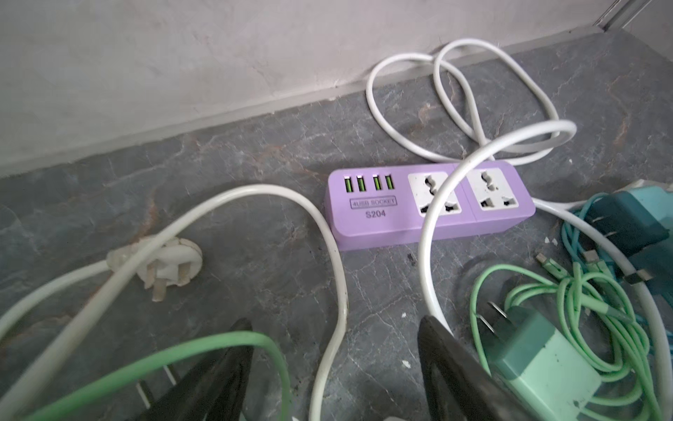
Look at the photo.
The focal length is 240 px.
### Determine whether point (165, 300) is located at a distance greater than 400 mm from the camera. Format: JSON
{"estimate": false}

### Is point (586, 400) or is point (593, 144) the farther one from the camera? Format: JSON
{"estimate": "point (593, 144)"}

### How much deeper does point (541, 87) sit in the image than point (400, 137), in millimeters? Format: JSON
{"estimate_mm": 82}

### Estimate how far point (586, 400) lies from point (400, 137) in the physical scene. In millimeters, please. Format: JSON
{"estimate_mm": 202}

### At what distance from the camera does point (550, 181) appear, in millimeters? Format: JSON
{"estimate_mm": 236}

